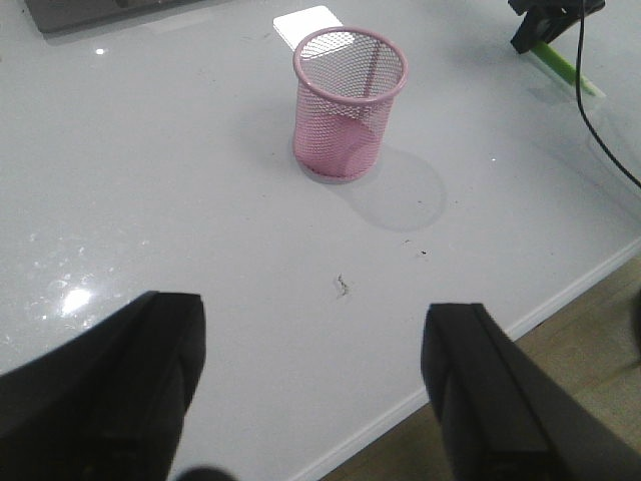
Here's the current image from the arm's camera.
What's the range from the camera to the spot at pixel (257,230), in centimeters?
40.4 centimeters.
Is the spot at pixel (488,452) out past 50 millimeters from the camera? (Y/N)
Y.
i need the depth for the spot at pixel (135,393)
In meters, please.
0.080 meters.
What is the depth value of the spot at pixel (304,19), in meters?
0.569 meters.
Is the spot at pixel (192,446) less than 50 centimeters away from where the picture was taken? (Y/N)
Y.
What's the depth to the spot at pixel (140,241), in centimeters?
39.0 centimeters.
